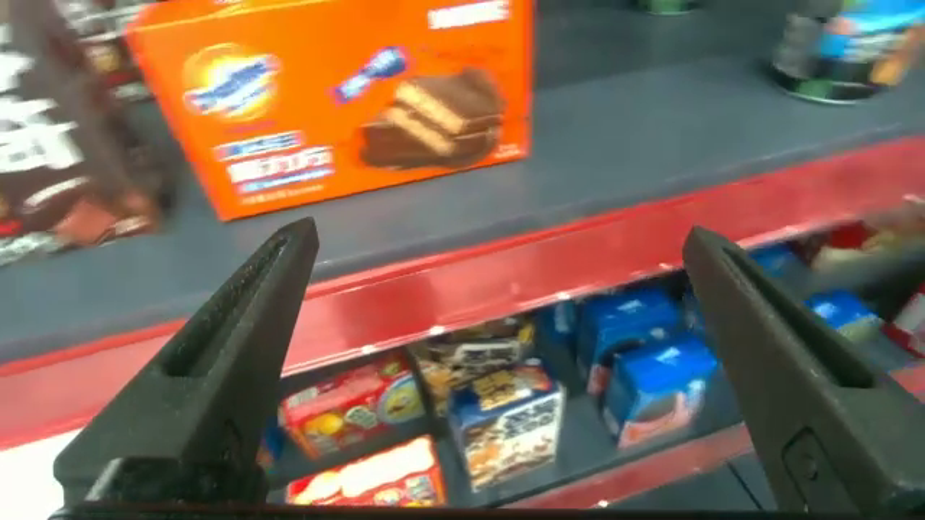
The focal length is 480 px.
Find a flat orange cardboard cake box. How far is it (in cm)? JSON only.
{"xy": [338, 100], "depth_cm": 23.4}
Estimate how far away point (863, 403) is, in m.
0.074
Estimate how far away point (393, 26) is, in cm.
21.9
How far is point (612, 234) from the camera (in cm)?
25.4
